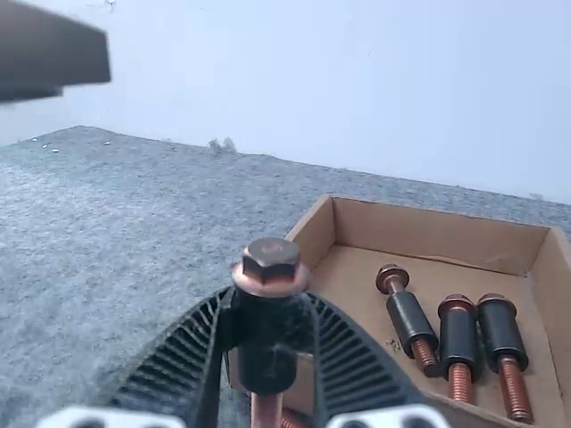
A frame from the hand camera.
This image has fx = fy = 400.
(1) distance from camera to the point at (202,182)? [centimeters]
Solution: 42.9 cm or so.
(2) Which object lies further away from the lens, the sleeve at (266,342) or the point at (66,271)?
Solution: the point at (66,271)
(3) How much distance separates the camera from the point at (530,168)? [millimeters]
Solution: Roughly 376 mm from the viewpoint.
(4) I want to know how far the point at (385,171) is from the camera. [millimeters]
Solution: 439 mm.
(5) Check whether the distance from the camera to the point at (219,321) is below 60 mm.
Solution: No
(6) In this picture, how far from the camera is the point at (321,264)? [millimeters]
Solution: About 285 mm from the camera.
